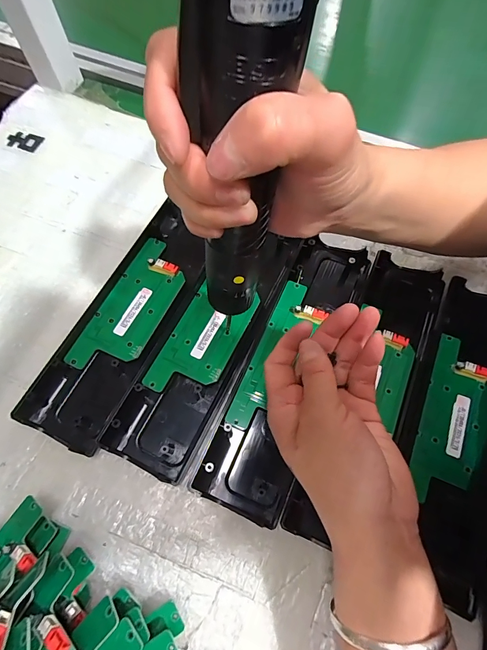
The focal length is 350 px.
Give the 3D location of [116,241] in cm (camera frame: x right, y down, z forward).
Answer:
(-12.6, -8.2, 35.0)

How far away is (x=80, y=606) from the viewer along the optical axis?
216 millimetres

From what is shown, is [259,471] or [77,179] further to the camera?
[77,179]

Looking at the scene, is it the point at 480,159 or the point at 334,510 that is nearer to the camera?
the point at 334,510

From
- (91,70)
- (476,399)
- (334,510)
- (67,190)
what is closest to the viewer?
(334,510)

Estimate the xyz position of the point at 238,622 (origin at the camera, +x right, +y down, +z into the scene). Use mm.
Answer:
(-4, 198, 220)

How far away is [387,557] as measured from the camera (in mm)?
157

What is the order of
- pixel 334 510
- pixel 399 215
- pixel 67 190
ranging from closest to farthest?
pixel 334 510 < pixel 399 215 < pixel 67 190

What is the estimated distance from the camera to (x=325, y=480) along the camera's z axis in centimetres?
17.1

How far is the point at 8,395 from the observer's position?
284 millimetres

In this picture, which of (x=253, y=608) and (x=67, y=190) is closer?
(x=253, y=608)

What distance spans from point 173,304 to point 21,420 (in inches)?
5.82

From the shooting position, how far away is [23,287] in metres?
0.328

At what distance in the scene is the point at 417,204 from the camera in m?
0.209

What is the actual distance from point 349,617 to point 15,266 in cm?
37.9

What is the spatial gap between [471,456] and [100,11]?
1.335 meters

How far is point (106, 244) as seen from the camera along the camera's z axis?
349 millimetres

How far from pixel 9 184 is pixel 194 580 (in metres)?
0.421

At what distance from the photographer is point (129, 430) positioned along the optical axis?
0.881 ft

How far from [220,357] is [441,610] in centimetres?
20.5

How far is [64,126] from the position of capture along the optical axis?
1.385ft

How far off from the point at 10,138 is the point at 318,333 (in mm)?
429

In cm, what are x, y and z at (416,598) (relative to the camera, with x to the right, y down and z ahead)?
(8.2, 12.9, 15.7)
